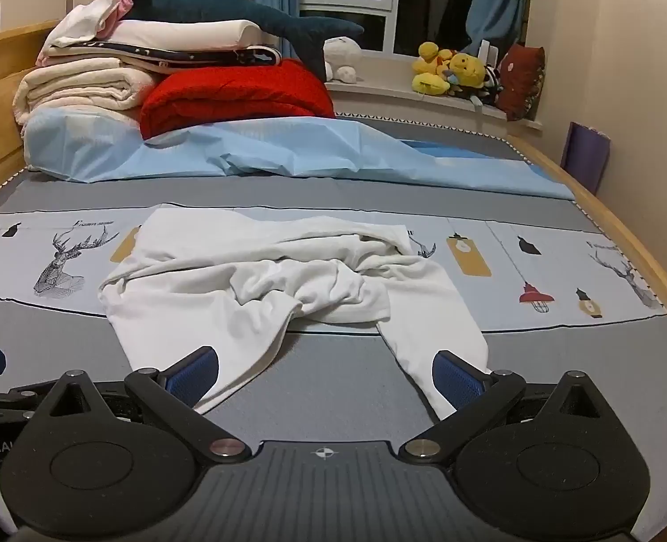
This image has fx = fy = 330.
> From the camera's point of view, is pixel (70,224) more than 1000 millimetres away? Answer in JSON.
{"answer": false}
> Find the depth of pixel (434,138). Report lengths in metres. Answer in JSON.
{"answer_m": 1.142}
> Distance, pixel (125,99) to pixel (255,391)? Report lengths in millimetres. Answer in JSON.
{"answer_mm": 932}
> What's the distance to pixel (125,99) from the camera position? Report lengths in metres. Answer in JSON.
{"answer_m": 0.749}
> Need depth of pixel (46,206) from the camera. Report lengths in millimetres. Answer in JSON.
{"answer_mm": 634}
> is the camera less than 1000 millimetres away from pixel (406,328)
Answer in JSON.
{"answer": true}
